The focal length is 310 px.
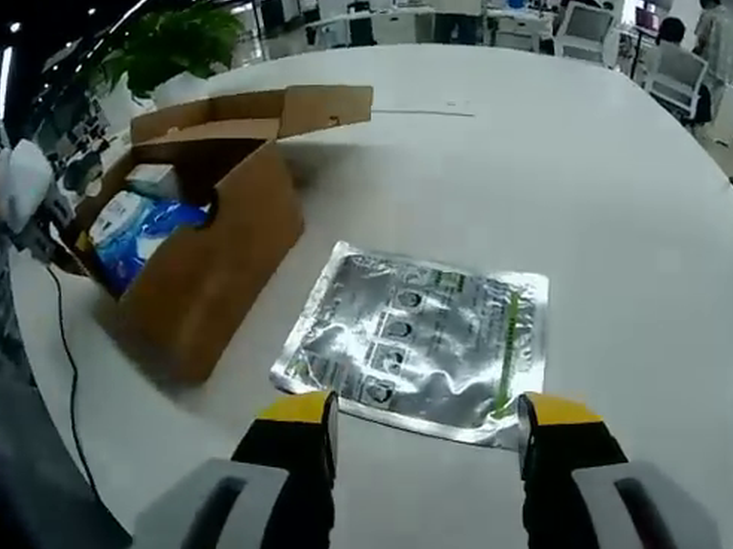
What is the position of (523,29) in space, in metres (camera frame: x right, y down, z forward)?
(1.257, -2.131, 1.829)

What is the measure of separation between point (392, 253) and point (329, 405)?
15.1 cm

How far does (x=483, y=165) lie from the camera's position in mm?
291

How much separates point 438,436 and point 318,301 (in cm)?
12.1

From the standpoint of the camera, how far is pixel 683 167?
25.1 centimetres

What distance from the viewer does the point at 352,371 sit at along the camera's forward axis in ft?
0.601

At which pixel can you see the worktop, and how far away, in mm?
(604, 189), 245 mm

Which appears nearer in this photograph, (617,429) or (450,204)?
(617,429)

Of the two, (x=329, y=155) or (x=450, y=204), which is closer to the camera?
(x=450, y=204)

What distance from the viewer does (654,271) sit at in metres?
0.175

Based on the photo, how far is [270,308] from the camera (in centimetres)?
22.3

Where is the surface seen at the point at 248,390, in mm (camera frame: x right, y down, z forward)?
(-79, 75, 186)

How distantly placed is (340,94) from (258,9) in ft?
19.178

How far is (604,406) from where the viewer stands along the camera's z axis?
5.22 inches

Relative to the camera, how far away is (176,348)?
16.2 centimetres

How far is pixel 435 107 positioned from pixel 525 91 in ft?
0.637

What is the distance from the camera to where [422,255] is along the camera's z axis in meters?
0.230

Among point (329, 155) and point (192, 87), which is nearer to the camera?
point (329, 155)
